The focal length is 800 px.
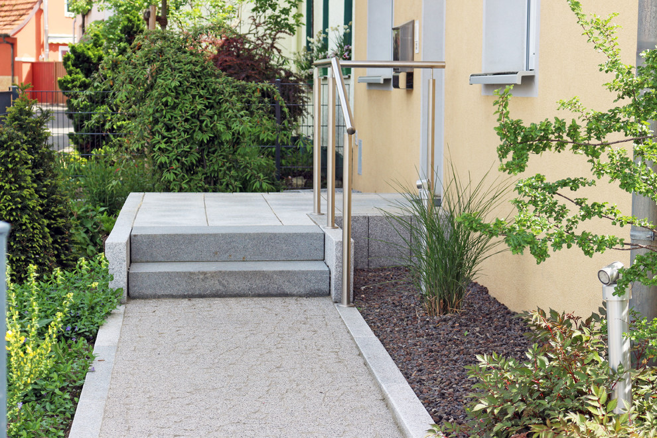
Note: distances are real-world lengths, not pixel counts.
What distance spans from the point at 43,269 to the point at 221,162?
3067mm

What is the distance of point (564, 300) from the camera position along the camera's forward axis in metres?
4.12

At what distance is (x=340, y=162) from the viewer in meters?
11.1

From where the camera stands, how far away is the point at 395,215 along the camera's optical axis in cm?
575

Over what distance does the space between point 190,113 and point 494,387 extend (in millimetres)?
5519

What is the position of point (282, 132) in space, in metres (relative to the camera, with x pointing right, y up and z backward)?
(-0.52, 0.97, -8.95)

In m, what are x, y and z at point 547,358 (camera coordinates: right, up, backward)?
(0.81, -0.51, -2.94)

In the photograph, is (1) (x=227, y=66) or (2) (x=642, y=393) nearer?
(2) (x=642, y=393)

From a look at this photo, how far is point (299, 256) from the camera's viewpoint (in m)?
5.38

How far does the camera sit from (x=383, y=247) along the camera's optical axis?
5770 mm

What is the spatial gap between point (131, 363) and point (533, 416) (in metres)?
2.01

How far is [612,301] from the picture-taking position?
2.46 metres

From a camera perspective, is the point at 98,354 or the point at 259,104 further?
the point at 259,104

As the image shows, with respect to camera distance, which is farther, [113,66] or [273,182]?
[113,66]

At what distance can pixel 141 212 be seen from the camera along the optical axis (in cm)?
611

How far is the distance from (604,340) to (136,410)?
1.91 metres

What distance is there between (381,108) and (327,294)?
3.71 meters

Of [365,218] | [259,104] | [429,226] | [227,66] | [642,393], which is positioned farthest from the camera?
[227,66]

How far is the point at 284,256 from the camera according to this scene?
211 inches

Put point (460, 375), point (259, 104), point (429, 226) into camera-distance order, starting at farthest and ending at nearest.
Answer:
point (259, 104) → point (429, 226) → point (460, 375)

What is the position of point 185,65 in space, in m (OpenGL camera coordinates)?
(-1.40, 1.50, -7.80)

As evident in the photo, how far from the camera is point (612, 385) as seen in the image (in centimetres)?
253

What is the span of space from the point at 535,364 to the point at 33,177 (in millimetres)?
3558
